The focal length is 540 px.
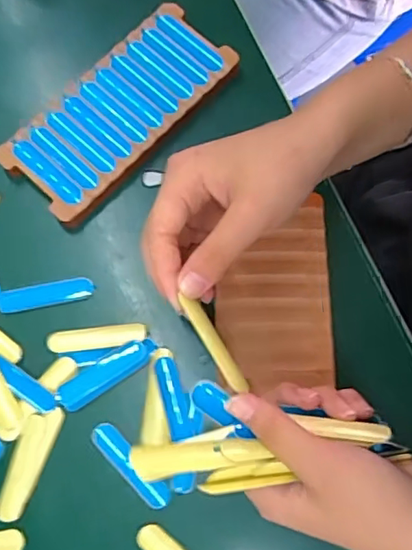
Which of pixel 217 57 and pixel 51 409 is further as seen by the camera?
pixel 217 57

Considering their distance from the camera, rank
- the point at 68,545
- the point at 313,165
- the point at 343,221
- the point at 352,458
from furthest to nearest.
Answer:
1. the point at 343,221
2. the point at 68,545
3. the point at 313,165
4. the point at 352,458

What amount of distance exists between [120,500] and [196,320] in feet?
0.463

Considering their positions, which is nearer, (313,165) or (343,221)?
(313,165)

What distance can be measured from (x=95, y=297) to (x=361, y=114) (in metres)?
0.206

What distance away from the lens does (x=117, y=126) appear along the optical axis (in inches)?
15.14

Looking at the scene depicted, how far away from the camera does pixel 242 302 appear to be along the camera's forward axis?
0.354 metres

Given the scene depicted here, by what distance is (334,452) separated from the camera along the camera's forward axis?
258 mm

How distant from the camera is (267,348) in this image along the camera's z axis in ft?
1.142

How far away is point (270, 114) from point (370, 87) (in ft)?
0.330

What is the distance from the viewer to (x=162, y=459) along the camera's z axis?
261 mm

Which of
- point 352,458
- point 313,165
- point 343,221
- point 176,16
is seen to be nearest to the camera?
point 352,458

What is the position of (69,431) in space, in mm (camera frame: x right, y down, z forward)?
(-86, 99, 349)

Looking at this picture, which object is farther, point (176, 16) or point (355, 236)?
point (176, 16)

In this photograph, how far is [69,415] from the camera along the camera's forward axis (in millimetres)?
351

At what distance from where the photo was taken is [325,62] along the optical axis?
26.74 inches

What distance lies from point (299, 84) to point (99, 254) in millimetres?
437

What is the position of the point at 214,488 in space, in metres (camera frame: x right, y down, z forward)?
(0.004, 0.101, 0.258)

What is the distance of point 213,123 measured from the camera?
0.407 meters

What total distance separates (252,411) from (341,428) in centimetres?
5.0

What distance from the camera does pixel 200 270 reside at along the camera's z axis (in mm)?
275

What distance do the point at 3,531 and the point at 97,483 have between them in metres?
0.061

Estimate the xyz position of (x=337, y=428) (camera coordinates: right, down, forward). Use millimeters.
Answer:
(68, 79, 278)
